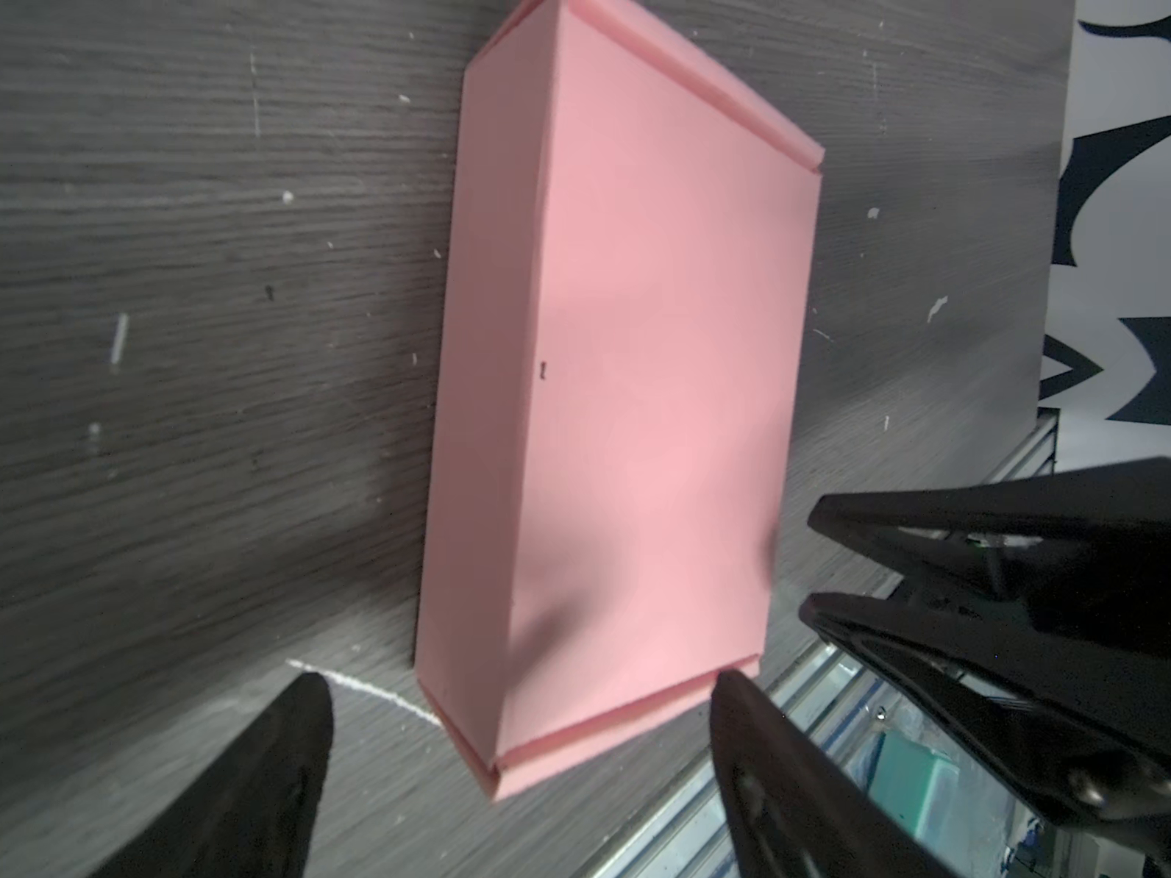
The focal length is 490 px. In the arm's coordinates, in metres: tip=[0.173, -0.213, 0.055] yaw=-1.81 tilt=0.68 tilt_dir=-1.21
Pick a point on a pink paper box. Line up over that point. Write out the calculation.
Pink paper box: at (637, 188)
Going straight down, the gripper lands at: (473, 668)
Error right in the picture ≈ 0.036 m
Error up in the picture ≈ 0.096 m
Picture right, in the arm's axes = (cos(yaw), sin(yaw)) = (cos(-1.81), sin(-1.81)) = (-0.237, -0.972)
Picture up, in the arm's axes = (-sin(yaw), cos(yaw)) = (0.972, -0.237)
Move = error right × picture right + error up × picture up = 0.036 × (-0.237, -0.972) + 0.096 × (0.972, -0.237) = (0.085, -0.058) m
New position = tip + move = (0.173, -0.213) + (0.085, -0.058) = (0.258, -0.271) m
Distance to move = √(0.085² + (-0.058)²) = 0.103 m
Lined up to begin with (within 0.02 m)? 0.103 ≥ 0.02, so no
